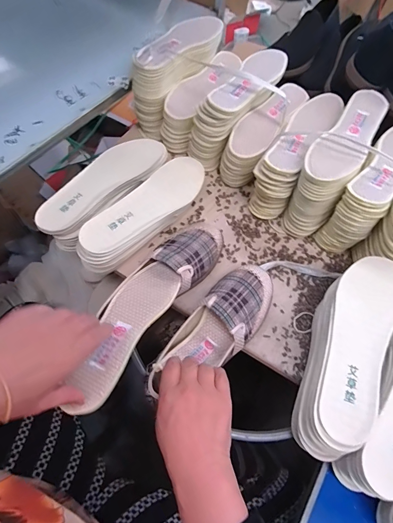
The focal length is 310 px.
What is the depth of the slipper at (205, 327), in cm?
41.7
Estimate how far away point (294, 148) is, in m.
0.520
